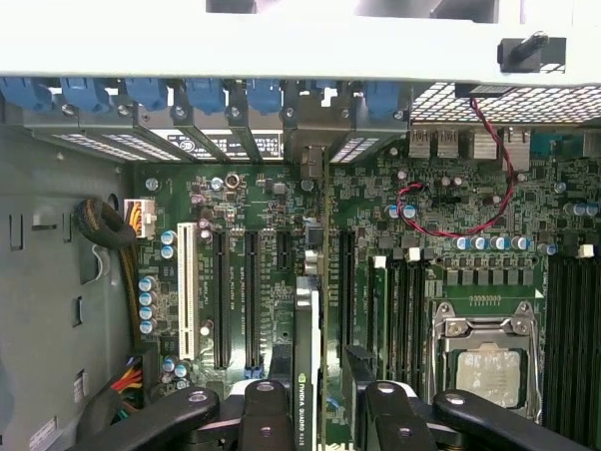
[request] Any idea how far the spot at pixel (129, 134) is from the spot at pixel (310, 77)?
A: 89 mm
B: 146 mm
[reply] A
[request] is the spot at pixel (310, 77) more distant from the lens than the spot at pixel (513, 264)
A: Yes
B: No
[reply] B
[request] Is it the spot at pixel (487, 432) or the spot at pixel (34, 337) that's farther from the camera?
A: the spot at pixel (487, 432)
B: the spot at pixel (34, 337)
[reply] B
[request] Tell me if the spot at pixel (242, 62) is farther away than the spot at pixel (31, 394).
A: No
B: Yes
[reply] A
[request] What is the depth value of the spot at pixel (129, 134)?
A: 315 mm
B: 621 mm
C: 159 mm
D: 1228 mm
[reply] C
